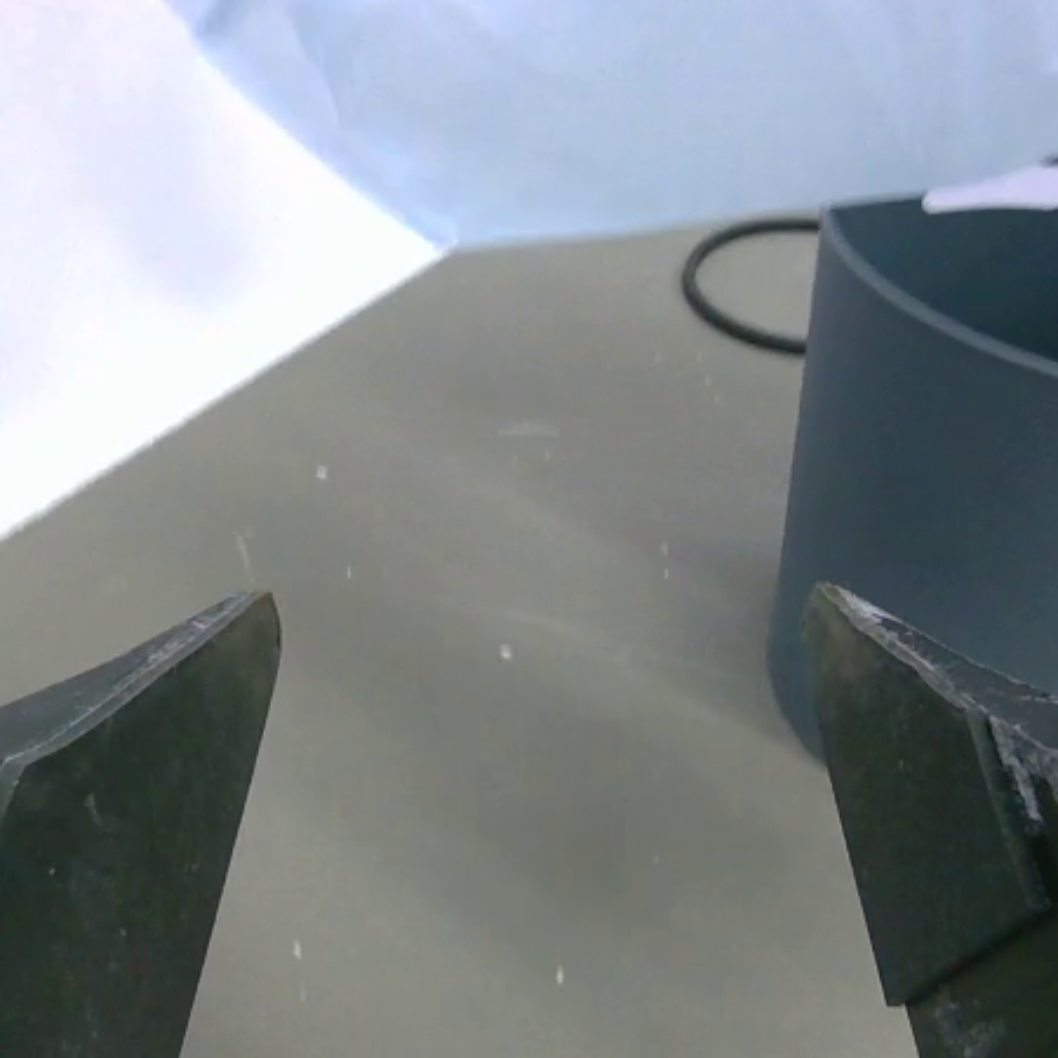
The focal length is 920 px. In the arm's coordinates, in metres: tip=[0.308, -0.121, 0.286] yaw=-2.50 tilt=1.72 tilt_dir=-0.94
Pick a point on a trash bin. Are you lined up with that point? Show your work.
Trash bin: at (1030, 447)
Spot straight below the gripper: below the image
Offset right in the image ~ 0.132 m
Offset up in the image ~ 0.100 m
Image right, in the arm's axes = (cos(yaw), sin(yaw)) = (cos(-2.50), sin(-2.50)) = (-0.801, -0.598)
Image up, in the arm's axes = (-sin(yaw), cos(yaw)) = (0.598, -0.801)
Move = offset right * image right + offset up * image up = 0.132 * (-0.801, -0.598) + 0.100 * (0.598, -0.801) = (-0.046, -0.159) m
New position = tip + move = (0.308, -0.121) + (-0.046, -0.159) = (0.262, -0.280) m
Length of the move = sqrt((-0.046)**2 + (-0.159)**2) = 0.166 m
Lined up (within 0.02 m)? 0.166 >= 0.02, so no
